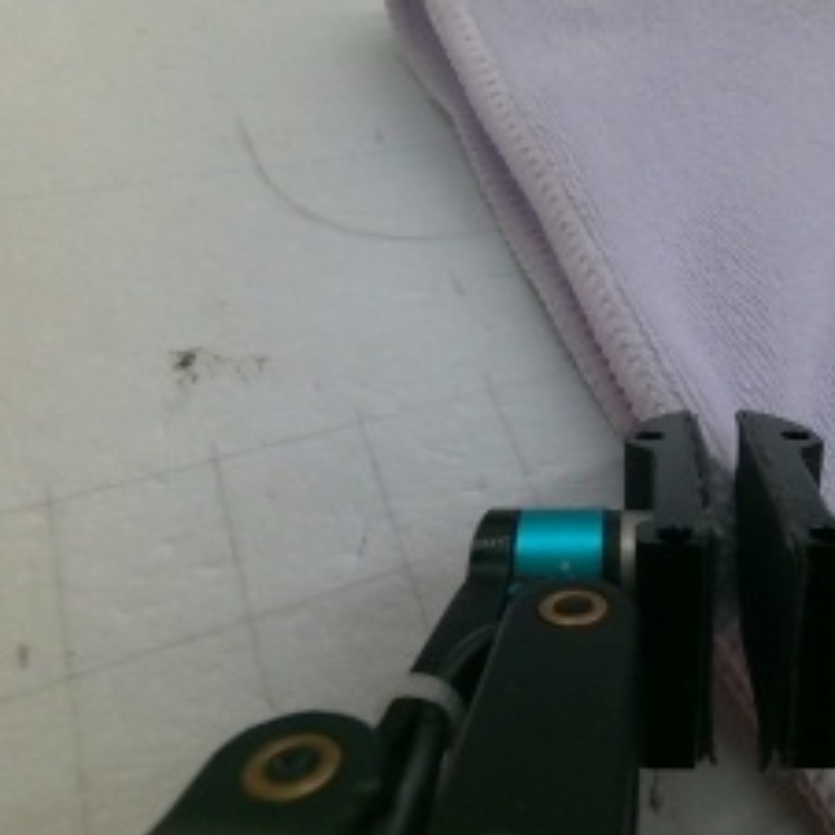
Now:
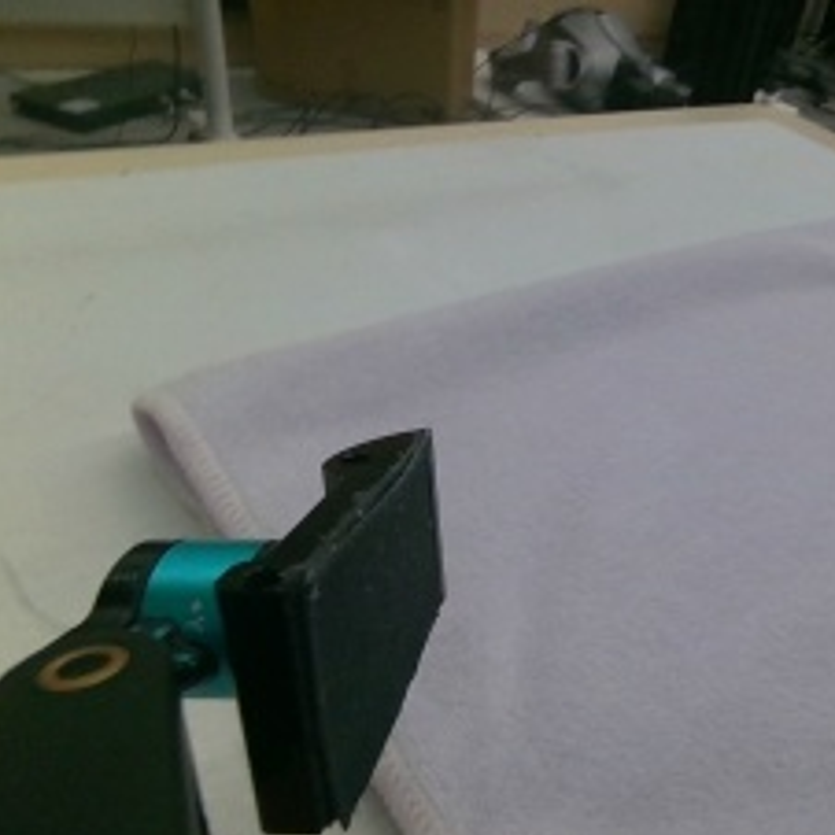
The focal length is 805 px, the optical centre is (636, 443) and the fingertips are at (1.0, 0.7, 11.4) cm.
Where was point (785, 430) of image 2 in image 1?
out of view
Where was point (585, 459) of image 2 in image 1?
out of view
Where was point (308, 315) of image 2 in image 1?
out of view
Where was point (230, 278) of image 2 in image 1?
out of view
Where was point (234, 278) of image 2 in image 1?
out of view
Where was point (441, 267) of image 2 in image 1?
out of view
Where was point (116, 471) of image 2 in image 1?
[355, 49]
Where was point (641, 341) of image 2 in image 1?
out of view
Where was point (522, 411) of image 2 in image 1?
out of view
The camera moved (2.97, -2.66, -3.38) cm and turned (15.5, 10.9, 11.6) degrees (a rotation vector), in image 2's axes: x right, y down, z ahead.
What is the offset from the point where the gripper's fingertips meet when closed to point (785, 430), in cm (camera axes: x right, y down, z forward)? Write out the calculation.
Match in image 1: out of view, so can't triangulate
Estimated depth ≈ 26.3 cm
Right of the camera = (x − centre x) × depth ÷ focal length = (785 − 636) × 26.3 ÷ 805 = 4.9 cm
Down from the camera = (y − centre y) × depth ÷ focal length = (430 − 443) × 26.3 ÷ 805 = -0.4 cm
Offset = (right, down, depth) − fingertips = (4.9, -0.4, 26.3) − (1.0, 0.7, 11.4) = (3.9, -1.1, 14.9) cm
Between the fingers? no
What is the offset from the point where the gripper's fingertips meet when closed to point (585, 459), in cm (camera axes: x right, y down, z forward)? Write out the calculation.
Match in image 1: out of view, so can't triangulate
Estimated depth ≈ 23.3 cm
Right of the camera = (x − centre x) × depth ÷ focal length = (585 − 636) × 23.3 ÷ 805 = -1.5 cm
Down from the camera = (y − centre y) × depth ÷ focal length = (459 − 443) × 23.3 ÷ 805 = 0.5 cm
Offset = (right, down, depth) − fingertips = (-1.5, 0.5, 23.3) − (1.0, 0.7, 11.4) = (-2.5, -0.2, 11.9) cm
Between the fingers? no
